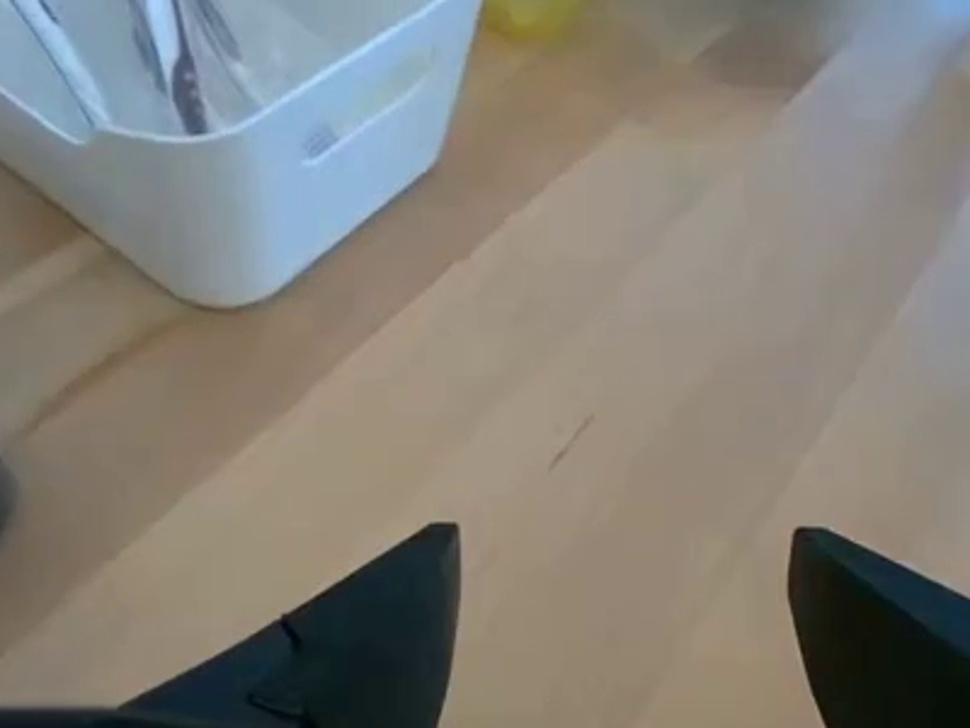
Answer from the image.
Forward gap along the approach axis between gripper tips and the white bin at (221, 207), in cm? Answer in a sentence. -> Looking down the gripper's axis, the fingertips are behind the white bin at (221, 207) by 12.1 centimetres.
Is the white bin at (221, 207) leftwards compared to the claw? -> yes
